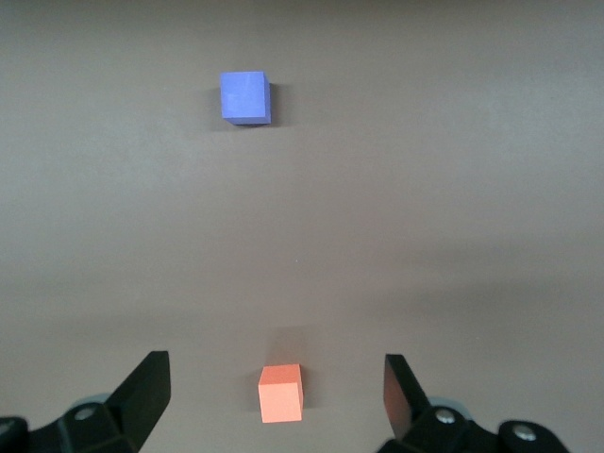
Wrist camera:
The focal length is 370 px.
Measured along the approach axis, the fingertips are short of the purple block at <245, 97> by 35.4 centimeters.
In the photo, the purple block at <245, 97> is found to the left of the gripper.
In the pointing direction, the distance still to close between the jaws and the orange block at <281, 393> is 36.6 centimeters.
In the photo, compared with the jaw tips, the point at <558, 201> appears higher.
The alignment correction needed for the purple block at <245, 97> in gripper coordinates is 6.5 centimeters left and 19.6 centimeters up.
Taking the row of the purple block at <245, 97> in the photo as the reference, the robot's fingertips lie below it.
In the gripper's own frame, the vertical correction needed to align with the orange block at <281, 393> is 23.6 centimeters down.
